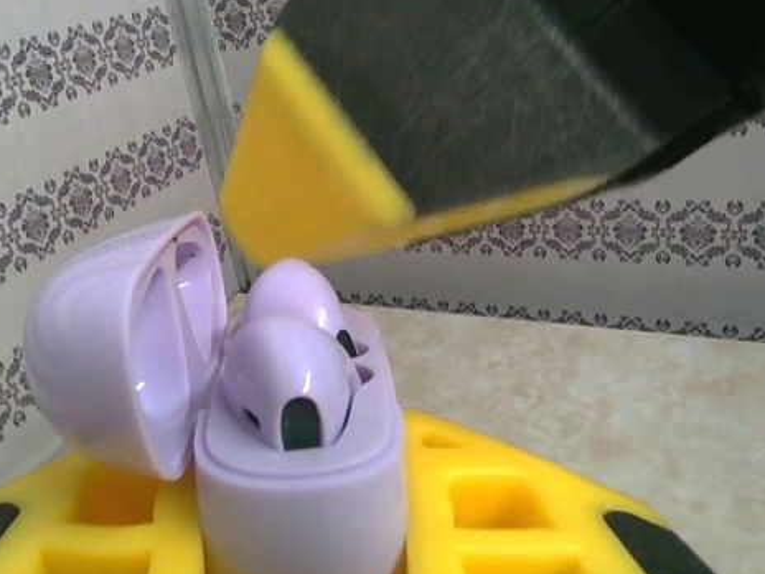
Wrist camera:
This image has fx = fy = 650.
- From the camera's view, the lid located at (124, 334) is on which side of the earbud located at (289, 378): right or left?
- left
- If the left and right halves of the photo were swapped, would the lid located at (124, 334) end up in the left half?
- no
